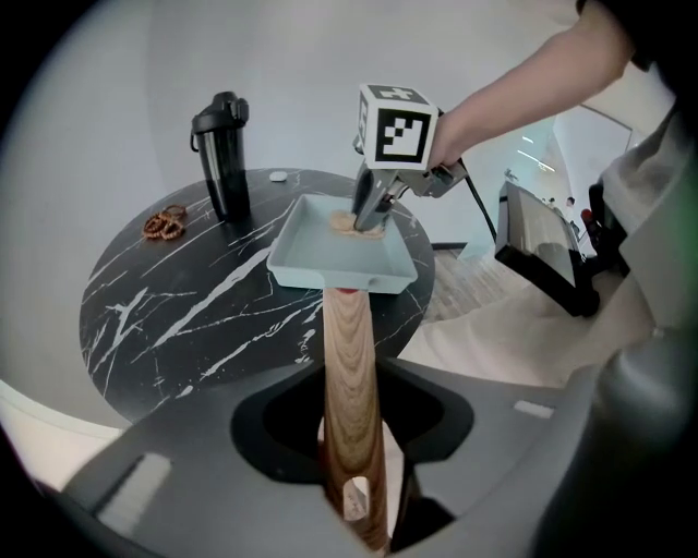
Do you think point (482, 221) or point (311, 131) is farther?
point (482, 221)

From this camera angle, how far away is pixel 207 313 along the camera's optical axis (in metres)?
0.14

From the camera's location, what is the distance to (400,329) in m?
0.17

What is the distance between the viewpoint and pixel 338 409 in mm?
79

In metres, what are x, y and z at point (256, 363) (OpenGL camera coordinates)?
(-0.080, -0.074, -0.123)

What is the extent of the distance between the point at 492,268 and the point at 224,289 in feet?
7.61

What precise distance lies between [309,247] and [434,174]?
20.0 cm

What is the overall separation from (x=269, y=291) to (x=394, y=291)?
0.14 m

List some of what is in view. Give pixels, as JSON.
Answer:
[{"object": "black bench", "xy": [187, 293]}]

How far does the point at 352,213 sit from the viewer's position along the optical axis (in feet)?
0.88

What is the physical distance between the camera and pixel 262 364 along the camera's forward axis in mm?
123

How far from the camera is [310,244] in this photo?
0.775 feet

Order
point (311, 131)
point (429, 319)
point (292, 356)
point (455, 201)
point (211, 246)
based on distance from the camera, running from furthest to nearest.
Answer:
point (455, 201) > point (429, 319) > point (311, 131) > point (211, 246) > point (292, 356)

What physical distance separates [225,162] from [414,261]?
34.5 centimetres

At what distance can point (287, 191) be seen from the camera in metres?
0.39

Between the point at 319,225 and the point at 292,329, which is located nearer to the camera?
the point at 292,329

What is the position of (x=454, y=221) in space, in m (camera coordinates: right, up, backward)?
(0.999, 0.537, -1.359)

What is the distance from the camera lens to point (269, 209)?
12.01 inches
